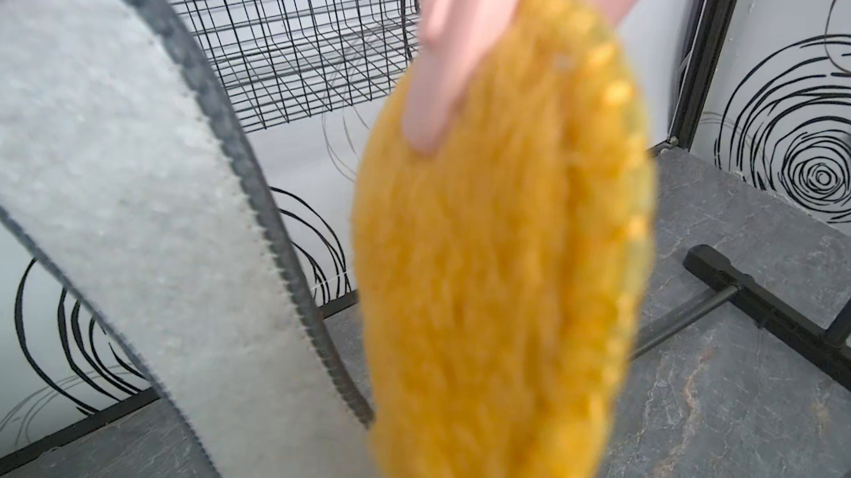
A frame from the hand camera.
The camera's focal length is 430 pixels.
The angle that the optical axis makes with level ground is 41 deg.
